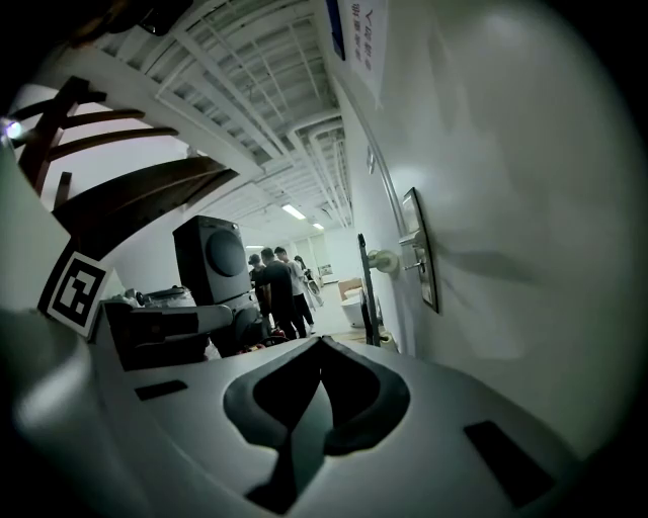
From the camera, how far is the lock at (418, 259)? Somewhere near 38.4 cm.
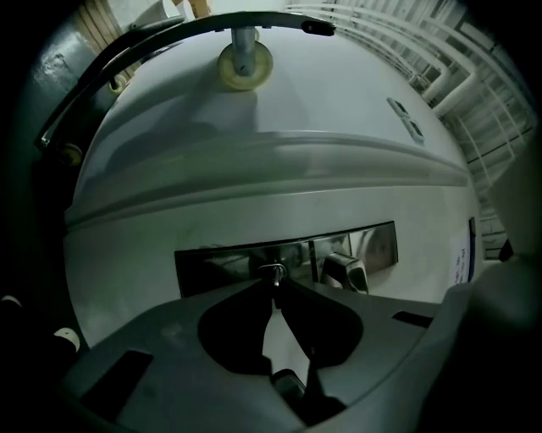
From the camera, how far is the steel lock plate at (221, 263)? Somewhere near 13.7 cm.
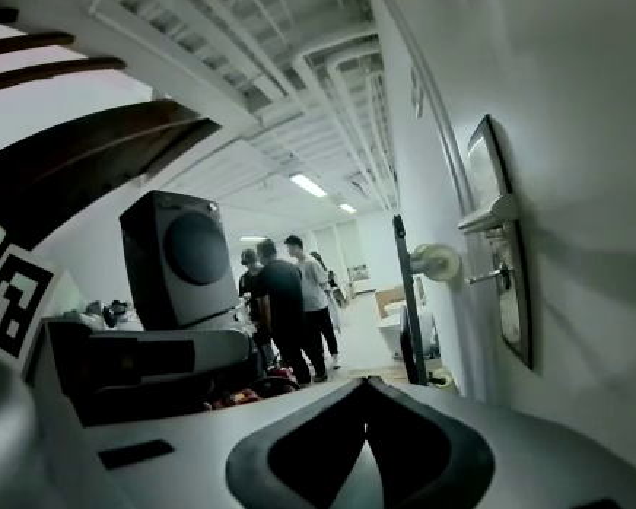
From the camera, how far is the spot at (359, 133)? Somewhere near 210.0 cm.
